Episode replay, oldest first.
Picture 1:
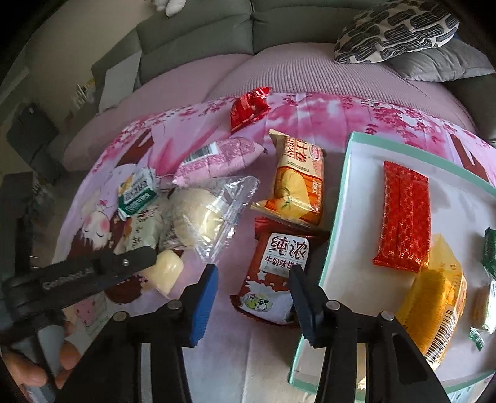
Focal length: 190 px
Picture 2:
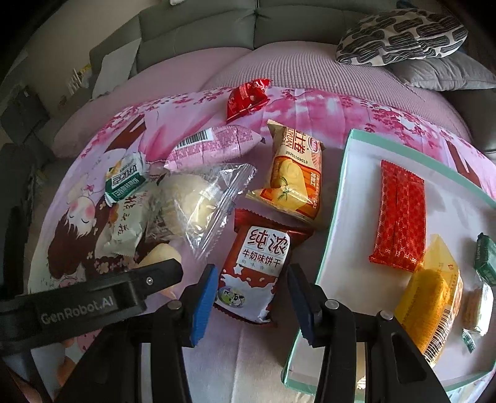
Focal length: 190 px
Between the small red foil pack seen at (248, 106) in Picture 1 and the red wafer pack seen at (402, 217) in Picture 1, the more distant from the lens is the small red foil pack.
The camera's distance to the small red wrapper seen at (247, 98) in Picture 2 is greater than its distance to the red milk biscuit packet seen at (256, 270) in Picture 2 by 9.5 centimeters.
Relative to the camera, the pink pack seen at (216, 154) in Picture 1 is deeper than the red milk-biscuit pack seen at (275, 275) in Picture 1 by 5.2 centimeters.
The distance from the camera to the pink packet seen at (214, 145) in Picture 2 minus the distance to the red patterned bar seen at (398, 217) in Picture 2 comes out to 4.1 centimeters.
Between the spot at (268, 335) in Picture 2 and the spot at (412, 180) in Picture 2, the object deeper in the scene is the spot at (412, 180) in Picture 2.
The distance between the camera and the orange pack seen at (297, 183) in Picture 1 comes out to 14.7 centimeters.
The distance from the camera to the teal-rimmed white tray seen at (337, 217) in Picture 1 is 13.5 centimeters.
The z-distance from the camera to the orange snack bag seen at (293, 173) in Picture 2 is 14.0 centimeters.
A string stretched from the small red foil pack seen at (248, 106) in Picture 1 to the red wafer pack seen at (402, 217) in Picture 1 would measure 22.7 centimeters.
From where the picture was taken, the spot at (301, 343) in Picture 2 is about 11.4 centimeters away.
